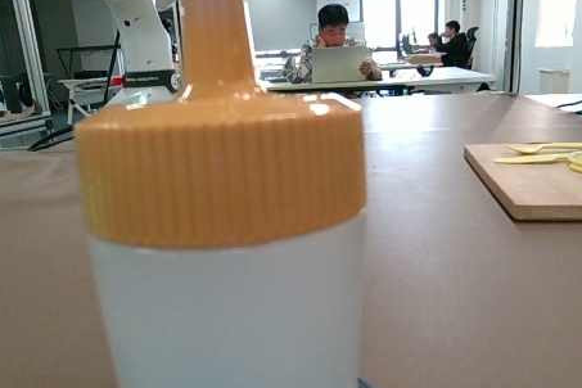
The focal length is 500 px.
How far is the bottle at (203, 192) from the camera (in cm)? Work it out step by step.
Actual size ≈ 4.4 cm
Opposite edges: (82, 194), (365, 191)
Apparent size = √((365 − 82)² + (194 − 191)²) = 283 px
Depth = focal length × actual size / apparent size = 500 × 4.4 / 283 = 7.8 cm
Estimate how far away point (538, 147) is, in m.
0.72
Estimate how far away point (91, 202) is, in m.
0.07
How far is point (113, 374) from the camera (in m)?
0.28
